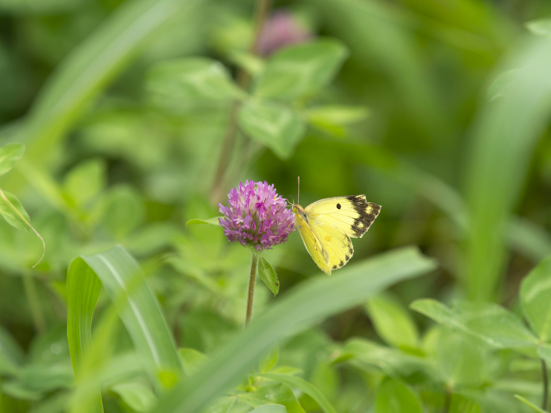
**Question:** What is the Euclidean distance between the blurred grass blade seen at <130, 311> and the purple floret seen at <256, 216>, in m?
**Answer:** About 0.048 m.

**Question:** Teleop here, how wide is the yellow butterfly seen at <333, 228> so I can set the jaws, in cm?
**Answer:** 2.7 cm or so.

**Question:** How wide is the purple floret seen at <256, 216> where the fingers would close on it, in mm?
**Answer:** Maybe 24 mm.

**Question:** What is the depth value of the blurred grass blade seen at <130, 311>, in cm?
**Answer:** It's about 21.2 cm away.

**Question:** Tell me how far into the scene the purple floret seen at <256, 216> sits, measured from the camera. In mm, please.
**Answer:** Roughly 224 mm from the viewpoint.

